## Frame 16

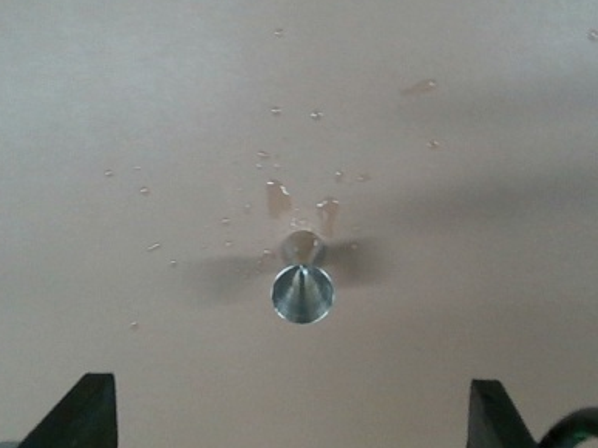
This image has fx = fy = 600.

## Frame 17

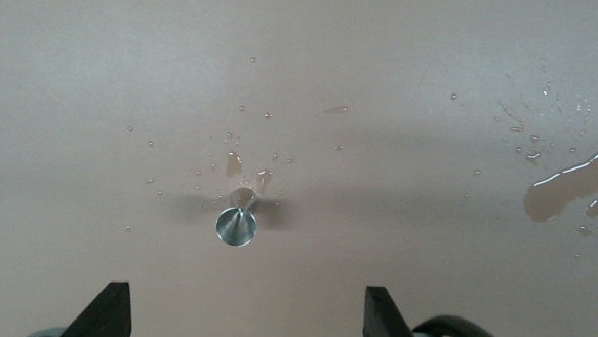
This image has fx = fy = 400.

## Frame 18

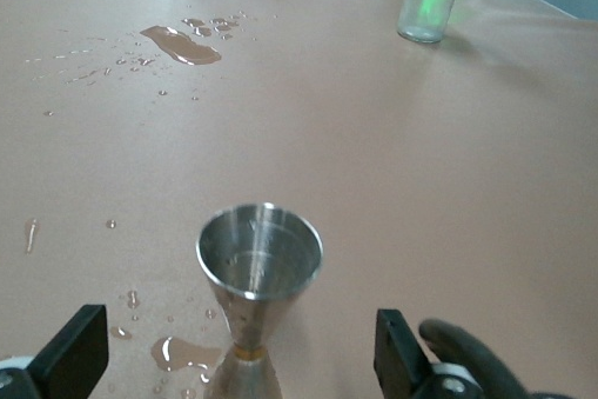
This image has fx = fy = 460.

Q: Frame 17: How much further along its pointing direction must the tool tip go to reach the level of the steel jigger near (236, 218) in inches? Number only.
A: 12.2
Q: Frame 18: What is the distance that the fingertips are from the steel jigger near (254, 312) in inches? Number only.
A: 0.3
